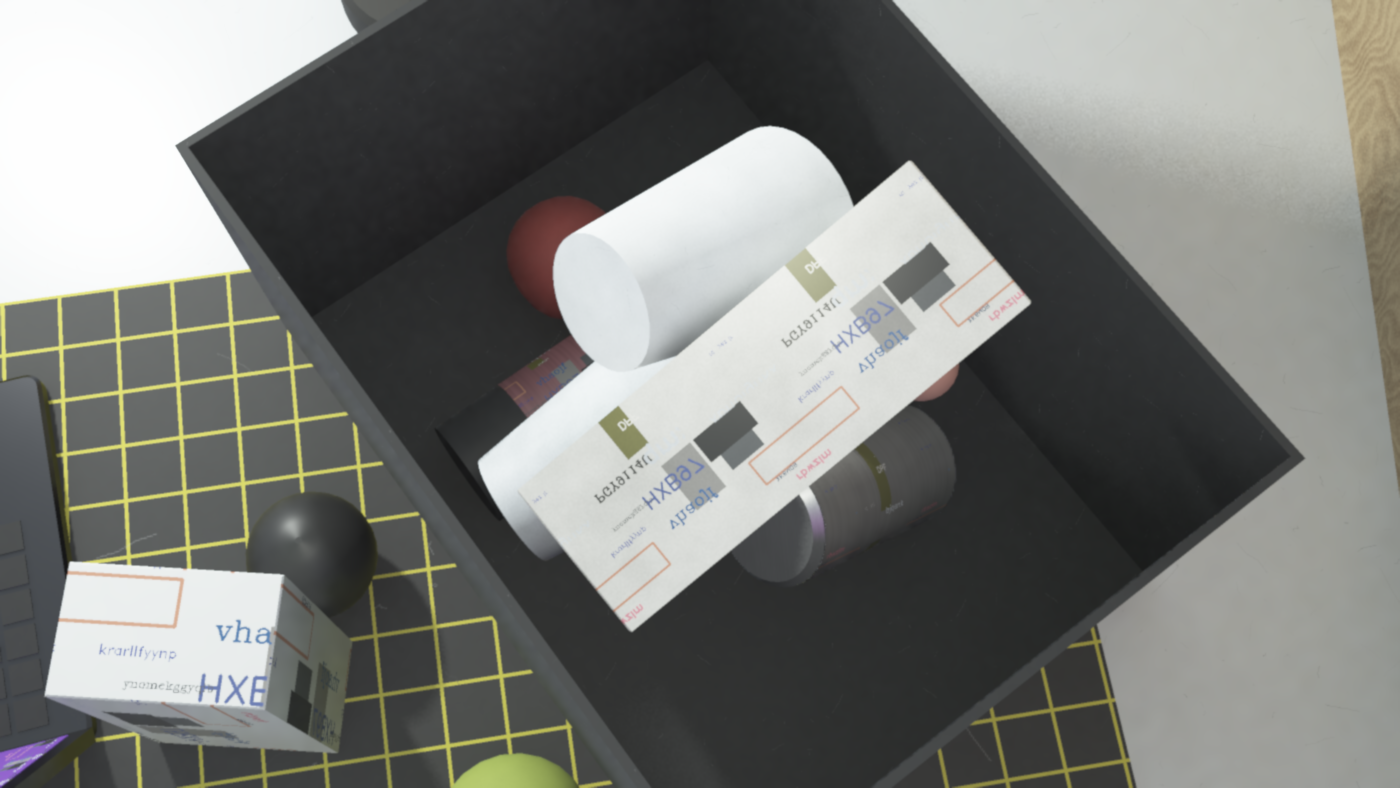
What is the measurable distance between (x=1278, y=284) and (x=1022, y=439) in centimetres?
18.3

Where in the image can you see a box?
[200,657]

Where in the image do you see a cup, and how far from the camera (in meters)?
(694,247), 0.654 meters

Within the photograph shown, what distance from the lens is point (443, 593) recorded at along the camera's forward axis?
2.825ft

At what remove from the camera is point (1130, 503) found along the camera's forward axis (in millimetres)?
830

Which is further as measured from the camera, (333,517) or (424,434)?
(424,434)

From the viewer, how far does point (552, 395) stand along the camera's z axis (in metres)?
0.832

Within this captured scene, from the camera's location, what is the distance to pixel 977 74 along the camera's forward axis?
3.188ft

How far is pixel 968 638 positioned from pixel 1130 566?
9.9 cm

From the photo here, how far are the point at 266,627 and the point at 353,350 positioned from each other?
9.70 inches

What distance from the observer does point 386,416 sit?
88.9 cm

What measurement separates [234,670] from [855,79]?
0.409 metres

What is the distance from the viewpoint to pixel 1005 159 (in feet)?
2.368

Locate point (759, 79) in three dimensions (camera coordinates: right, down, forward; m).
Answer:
(0.034, -0.179, 0.915)

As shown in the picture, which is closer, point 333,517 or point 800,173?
point 800,173

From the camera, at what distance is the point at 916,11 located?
985mm

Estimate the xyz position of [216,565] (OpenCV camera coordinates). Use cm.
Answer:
(-26.0, 9.2, 86.3)

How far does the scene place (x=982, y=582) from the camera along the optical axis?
866mm

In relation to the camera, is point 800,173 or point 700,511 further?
point 800,173
